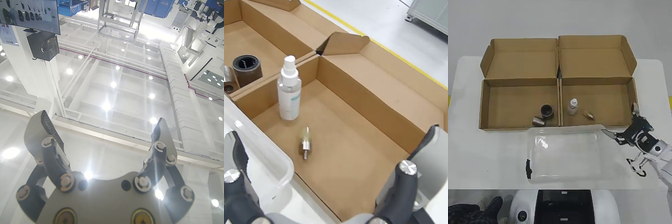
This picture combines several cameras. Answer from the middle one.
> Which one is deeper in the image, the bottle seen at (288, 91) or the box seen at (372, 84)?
The box
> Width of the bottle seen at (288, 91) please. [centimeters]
Around 3.8 centimeters
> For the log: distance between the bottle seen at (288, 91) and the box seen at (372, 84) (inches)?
Around 7.5 inches
